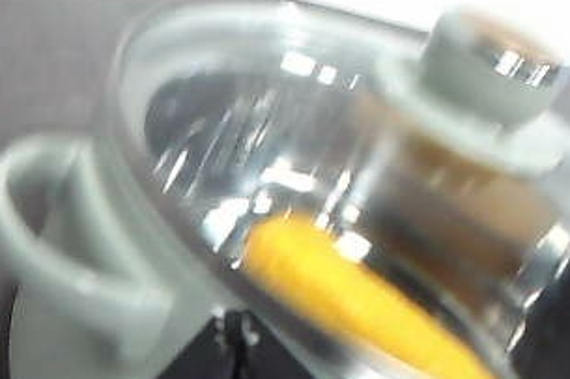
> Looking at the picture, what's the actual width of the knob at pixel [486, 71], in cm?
4.3 cm.
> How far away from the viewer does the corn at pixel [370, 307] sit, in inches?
12.9 in.
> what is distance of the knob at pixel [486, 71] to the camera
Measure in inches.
10.5 in.
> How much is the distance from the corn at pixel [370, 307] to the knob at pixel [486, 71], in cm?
10.8 cm.
